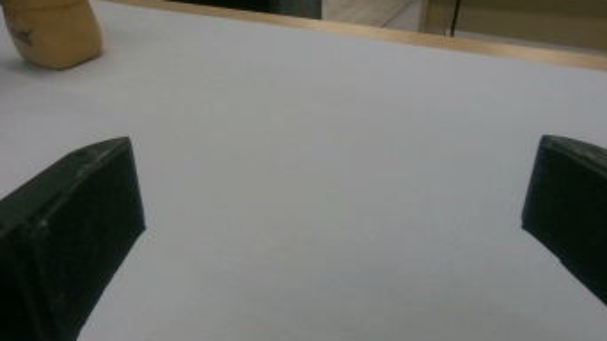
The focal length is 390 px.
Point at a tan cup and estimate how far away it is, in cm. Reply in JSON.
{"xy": [50, 20], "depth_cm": 35.0}
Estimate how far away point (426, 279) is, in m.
0.174
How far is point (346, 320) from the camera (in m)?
0.159
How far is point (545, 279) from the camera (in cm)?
17.0
